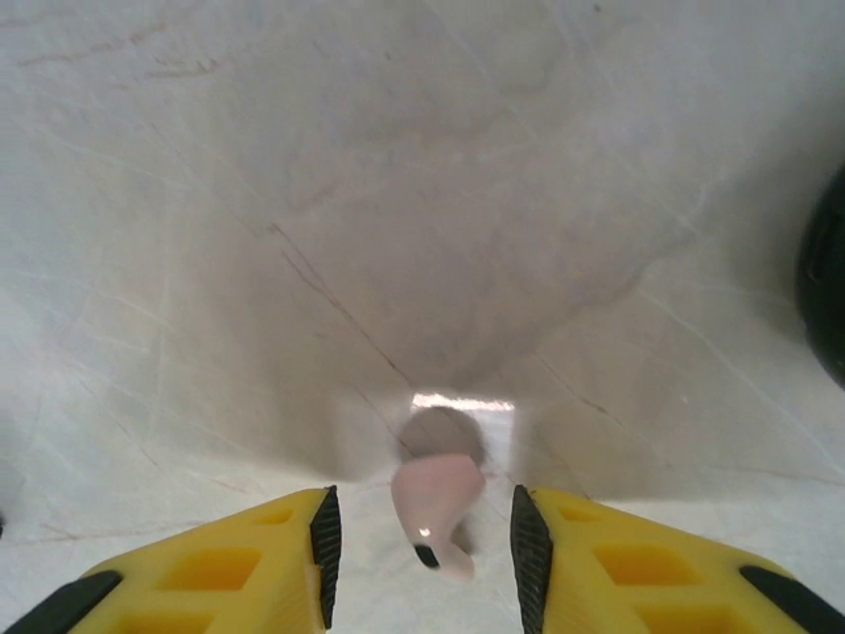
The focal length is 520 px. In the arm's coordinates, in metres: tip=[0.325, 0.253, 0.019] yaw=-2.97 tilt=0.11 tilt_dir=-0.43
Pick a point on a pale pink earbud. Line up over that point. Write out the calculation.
Pale pink earbud: pixel (436, 489)
Going straight down, the gripper lands at: (424, 514)
Offset right in the image ≈ 0.002 m
Offset up in the image ≈ 0.006 m
Image right, in the arm's axes = (cos(yaw), sin(yaw)) = (cos(-2.97), sin(-2.97)) = (-0.985, -0.171)
Image up, in the arm's axes = (-sin(yaw), cos(yaw)) = (0.171, -0.985)
Move = offset right * image right + offset up * image up = 0.002 * (-0.985, -0.171) + 0.006 * (0.171, -0.985) = (-0.001, -0.006) m
New position = tip + move = (0.325, 0.253) + (-0.001, -0.006) = (0.324, 0.247) m
Length of the move = sqrt((-0.001)^2 + (-0.006)^2) = 0.006 m
Lined up before the move (within 0.02 m)? 0.006 < 0.02, so yes
